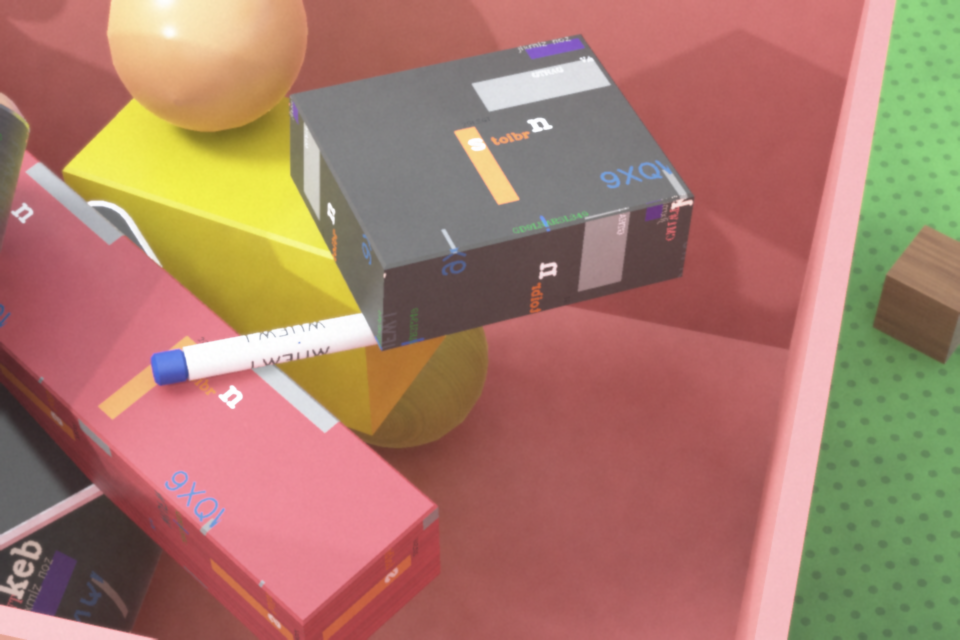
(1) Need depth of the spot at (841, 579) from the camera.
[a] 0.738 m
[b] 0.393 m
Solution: a
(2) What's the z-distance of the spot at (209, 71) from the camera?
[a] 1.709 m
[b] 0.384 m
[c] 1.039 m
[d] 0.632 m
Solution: d
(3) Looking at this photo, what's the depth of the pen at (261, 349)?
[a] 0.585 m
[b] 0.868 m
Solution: a
